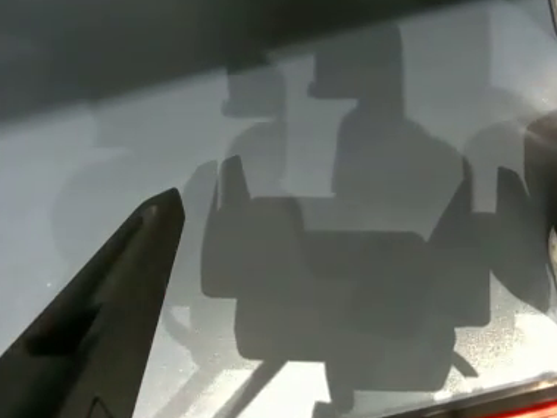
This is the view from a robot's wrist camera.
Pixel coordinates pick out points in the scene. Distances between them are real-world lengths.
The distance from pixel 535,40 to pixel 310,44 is 8.3 centimeters.
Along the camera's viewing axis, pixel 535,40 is 16.9 centimeters out.
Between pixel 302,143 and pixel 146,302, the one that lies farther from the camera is pixel 302,143.
